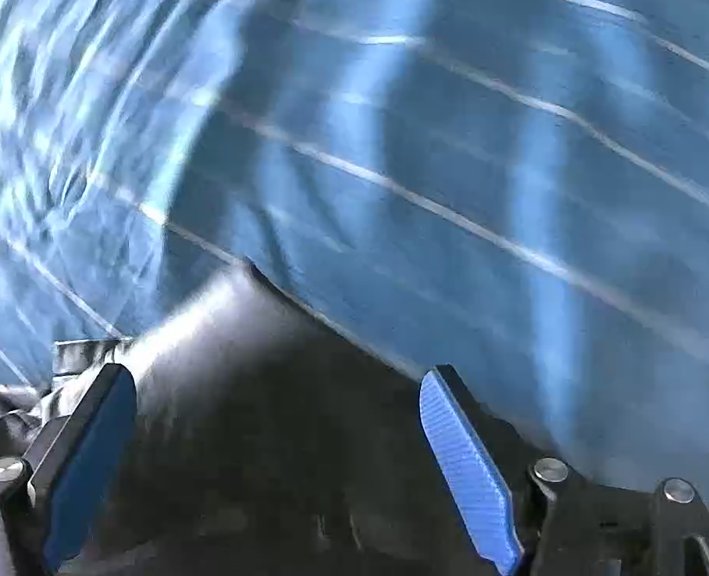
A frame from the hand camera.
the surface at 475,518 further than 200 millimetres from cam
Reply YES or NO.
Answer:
NO
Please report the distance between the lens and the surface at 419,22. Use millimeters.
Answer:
220 millimetres
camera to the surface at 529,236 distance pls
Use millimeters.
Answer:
201 millimetres
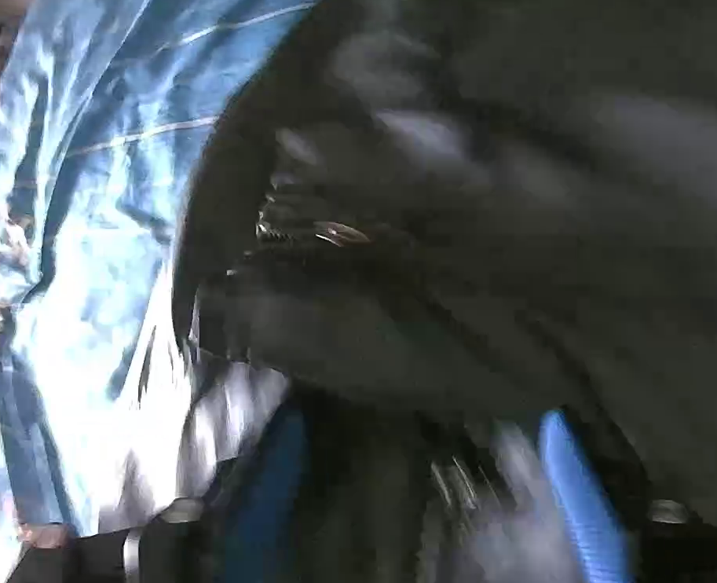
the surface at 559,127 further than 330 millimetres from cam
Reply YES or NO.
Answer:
NO
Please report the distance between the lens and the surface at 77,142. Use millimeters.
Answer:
400 millimetres
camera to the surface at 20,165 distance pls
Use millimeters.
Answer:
463 millimetres
